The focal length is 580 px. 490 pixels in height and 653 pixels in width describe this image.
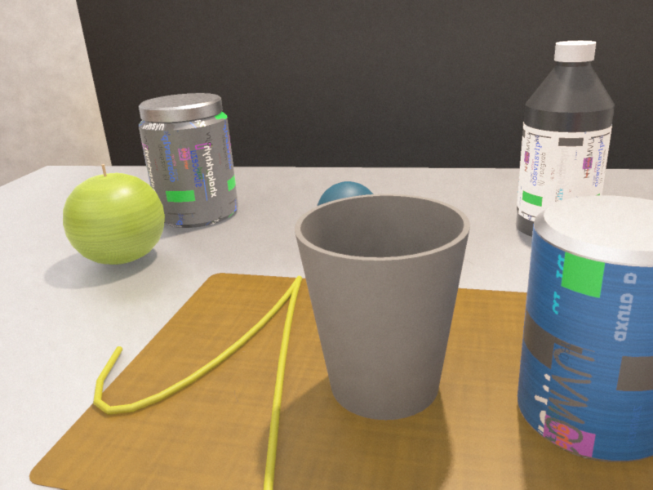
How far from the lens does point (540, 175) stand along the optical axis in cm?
48.8

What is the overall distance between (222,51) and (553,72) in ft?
1.850

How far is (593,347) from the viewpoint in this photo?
0.249m

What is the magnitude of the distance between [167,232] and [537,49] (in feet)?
1.846

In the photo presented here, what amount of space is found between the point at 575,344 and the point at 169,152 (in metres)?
0.411

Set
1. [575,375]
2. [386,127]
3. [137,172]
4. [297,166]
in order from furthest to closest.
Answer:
[297,166] → [386,127] → [137,172] → [575,375]

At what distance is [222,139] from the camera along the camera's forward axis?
566 mm

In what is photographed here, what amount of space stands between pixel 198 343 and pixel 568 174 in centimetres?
32.4

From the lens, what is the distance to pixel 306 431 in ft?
0.997

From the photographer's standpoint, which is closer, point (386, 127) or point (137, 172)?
point (137, 172)

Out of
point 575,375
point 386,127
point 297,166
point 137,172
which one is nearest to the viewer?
point 575,375

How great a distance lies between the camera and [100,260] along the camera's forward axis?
486mm

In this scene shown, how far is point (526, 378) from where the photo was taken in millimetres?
289

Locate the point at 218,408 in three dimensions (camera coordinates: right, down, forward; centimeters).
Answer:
(-6.1, 9.2, 32.5)

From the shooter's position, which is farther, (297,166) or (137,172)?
(297,166)

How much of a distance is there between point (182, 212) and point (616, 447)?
43.0cm

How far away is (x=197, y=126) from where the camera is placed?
541mm

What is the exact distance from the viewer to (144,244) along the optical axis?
1.609 feet

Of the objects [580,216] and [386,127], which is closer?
[580,216]

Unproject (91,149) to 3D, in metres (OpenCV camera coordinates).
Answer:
(-1.083, -0.441, 2.655)

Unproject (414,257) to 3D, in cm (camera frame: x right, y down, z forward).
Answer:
(3.9, 0.6, 25.6)

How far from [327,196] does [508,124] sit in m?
0.457

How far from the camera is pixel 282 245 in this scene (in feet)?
1.735
